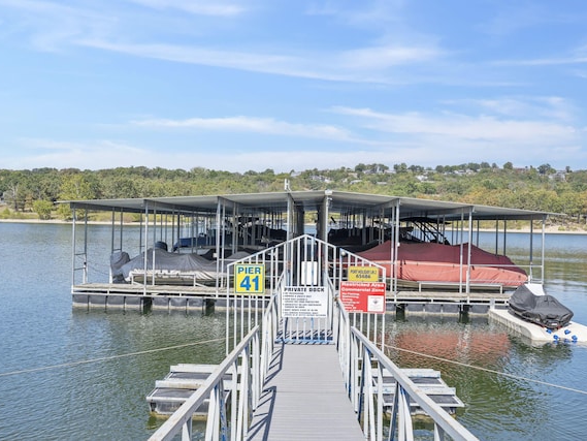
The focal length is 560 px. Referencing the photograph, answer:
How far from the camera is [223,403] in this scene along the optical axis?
5244mm

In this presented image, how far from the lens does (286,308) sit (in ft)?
33.7

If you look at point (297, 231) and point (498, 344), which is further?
point (297, 231)

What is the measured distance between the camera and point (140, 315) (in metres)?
19.2

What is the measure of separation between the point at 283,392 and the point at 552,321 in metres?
12.1

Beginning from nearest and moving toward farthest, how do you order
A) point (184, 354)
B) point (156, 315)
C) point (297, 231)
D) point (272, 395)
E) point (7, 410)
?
point (272, 395)
point (7, 410)
point (184, 354)
point (156, 315)
point (297, 231)

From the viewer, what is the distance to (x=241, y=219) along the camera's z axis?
4447cm

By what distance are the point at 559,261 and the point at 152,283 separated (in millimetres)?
34442

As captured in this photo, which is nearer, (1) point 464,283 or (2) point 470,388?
(2) point 470,388

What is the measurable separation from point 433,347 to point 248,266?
24.0 feet

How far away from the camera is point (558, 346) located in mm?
15960

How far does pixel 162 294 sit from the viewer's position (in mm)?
20348

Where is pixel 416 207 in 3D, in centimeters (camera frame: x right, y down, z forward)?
(517, -56, 2365)

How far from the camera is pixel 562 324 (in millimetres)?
16936

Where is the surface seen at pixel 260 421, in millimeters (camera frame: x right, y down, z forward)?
(-391, 2386, 6682)

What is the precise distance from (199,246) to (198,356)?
18692mm

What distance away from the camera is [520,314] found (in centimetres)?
1804

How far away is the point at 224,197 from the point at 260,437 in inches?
592

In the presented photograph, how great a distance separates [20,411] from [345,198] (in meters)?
13.7

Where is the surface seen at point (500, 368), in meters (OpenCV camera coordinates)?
(5.07, 3.61, 13.69)

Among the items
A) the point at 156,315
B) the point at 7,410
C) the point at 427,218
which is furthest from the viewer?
the point at 427,218

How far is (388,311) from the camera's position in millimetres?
19706

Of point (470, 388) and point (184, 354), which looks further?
point (184, 354)
